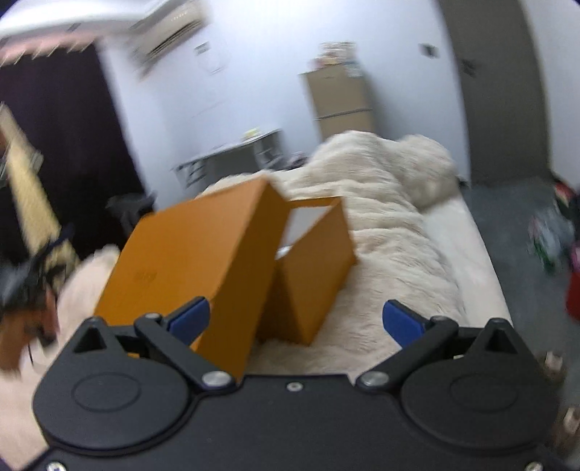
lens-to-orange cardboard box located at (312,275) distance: 0.30 metres
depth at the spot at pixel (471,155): 1.73 metres
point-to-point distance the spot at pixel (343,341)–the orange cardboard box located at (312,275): 0.08 metres
